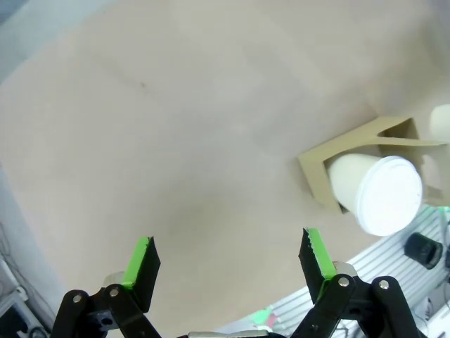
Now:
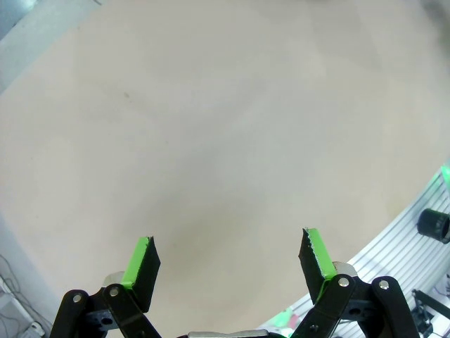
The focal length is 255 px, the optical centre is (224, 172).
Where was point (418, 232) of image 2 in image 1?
[404, 254]
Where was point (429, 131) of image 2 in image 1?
[430, 158]
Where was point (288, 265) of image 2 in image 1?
[273, 266]
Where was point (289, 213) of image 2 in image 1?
[281, 216]
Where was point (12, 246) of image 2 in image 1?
[9, 209]
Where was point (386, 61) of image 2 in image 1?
[399, 84]
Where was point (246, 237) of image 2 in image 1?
[237, 232]
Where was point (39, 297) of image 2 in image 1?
[29, 262]
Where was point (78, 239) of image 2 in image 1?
[75, 211]
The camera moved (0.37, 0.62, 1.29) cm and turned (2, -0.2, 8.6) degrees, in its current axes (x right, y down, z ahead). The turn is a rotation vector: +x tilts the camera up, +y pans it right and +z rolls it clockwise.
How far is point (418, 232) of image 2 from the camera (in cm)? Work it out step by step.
Same point in image 1: (404, 254)
Lens distortion: too large to triangulate
Depth by eye: about 57.9 cm
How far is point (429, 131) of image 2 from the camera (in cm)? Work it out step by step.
Same point in image 1: (430, 158)
Lens distortion: too large to triangulate
Depth by eye: about 40.0 cm
